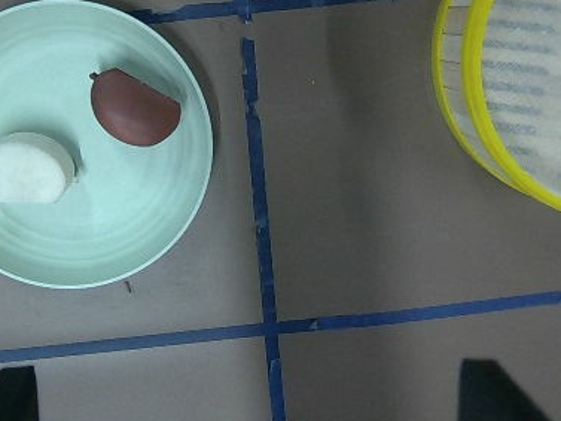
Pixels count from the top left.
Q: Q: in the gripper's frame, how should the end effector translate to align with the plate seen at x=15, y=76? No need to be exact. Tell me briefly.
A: Just 5 in left and 2 in up.
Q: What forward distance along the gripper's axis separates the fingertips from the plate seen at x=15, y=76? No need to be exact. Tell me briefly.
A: Approx. 13 in.
